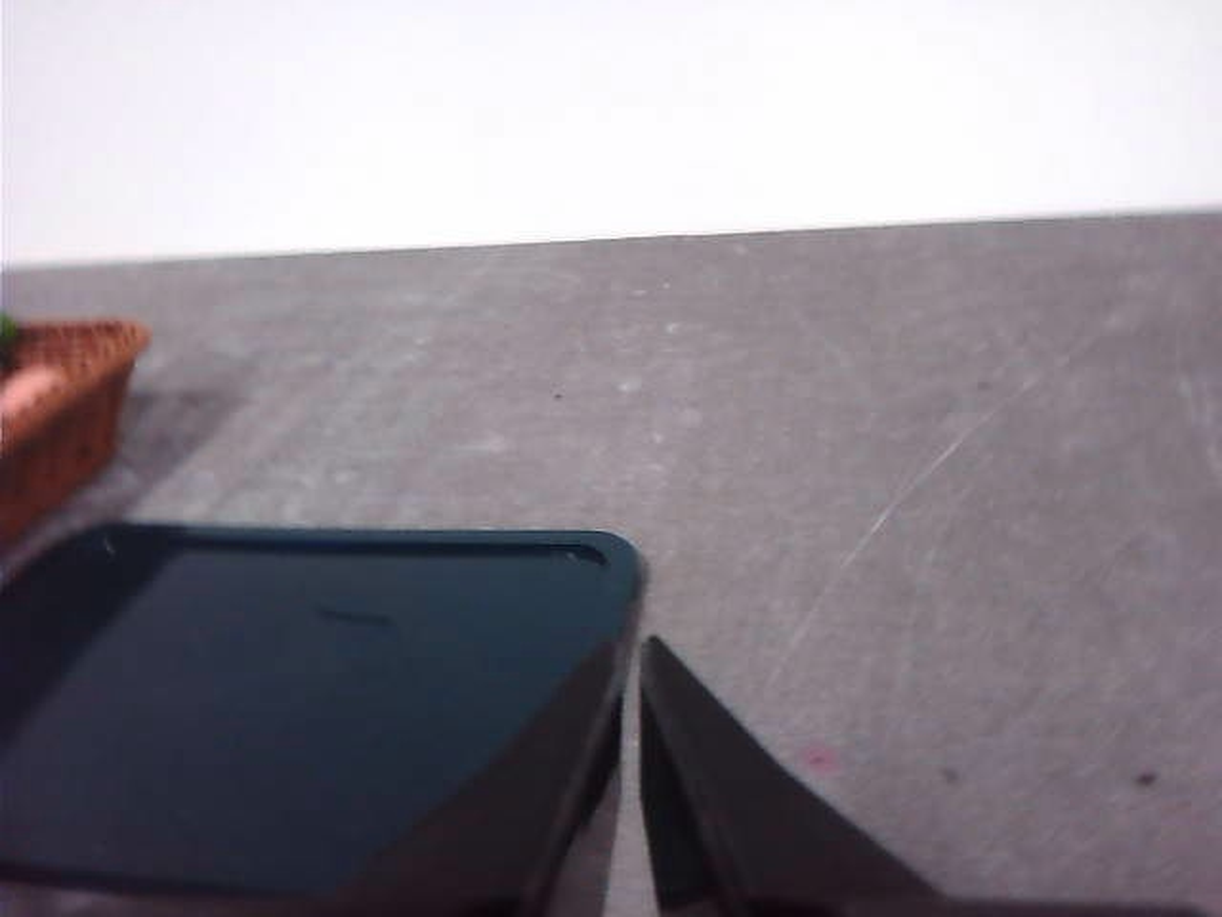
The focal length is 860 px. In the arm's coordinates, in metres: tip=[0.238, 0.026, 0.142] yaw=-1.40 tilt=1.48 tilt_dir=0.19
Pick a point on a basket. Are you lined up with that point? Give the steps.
Basket: pixel (58, 440)
Going straight down, the gripper lands: below the picture
Gap right in the picture ~ -0.280 m
Gap up in the picture ~ 0.272 m
Picture right, in the arm's axes = (cos(yaw), sin(yaw)) = (cos(-1.40), sin(-1.40)) = (0.170, -0.985)
Picture up, in the arm's axes = (-sin(yaw), cos(yaw)) = (0.985, 0.170)
Move = gap right * picture right + gap up * picture up = -0.280 * (0.170, -0.985) + 0.272 * (0.985, 0.170) = (0.220, 0.322) m
Target = tip + move = (0.238, 0.026) + (0.220, 0.322) = (0.458, 0.348) m
Distance to move = sqrt(0.220**2 + 0.322**2) = 0.390 m
Lined up (within 0.02 m)? 0.390 >= 0.02, so no
